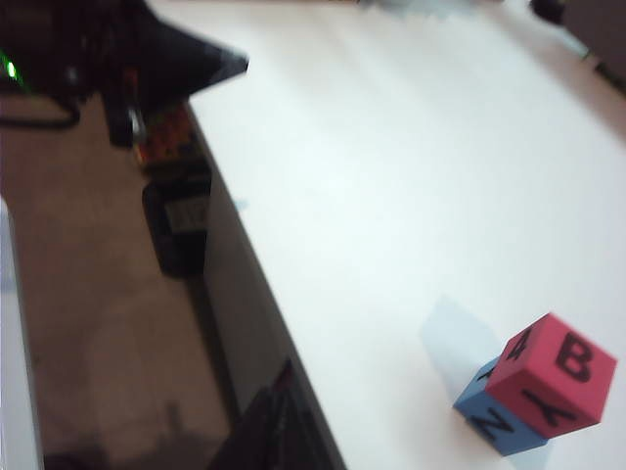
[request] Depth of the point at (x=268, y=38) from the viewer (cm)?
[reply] 58.5 cm.
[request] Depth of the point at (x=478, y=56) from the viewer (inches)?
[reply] It's roughly 27.1 in from the lens.
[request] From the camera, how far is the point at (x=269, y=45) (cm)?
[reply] Estimated at 57.6 cm.
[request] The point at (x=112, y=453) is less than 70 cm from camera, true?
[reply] No
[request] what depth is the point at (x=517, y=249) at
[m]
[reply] I'd say 0.461 m.
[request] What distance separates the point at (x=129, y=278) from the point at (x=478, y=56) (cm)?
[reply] My estimate is 88.1 cm.
